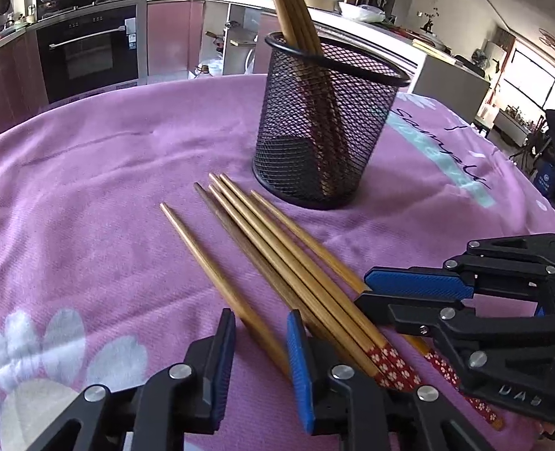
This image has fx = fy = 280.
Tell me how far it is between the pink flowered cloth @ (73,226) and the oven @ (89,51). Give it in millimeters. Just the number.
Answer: 2138
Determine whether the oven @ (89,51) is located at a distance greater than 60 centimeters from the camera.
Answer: yes
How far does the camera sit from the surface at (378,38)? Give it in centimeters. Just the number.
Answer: 62
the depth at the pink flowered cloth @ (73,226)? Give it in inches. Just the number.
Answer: 5
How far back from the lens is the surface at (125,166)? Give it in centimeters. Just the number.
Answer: 18
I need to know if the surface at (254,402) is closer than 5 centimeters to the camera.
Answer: no
